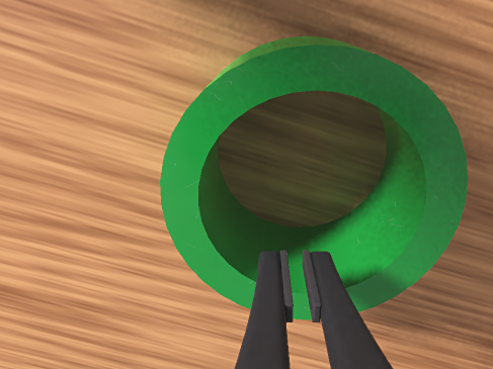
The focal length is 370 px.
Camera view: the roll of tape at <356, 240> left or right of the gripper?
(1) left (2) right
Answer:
2
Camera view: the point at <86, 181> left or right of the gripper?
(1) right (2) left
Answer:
2
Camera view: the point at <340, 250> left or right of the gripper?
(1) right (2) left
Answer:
1
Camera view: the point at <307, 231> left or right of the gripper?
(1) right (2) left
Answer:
1
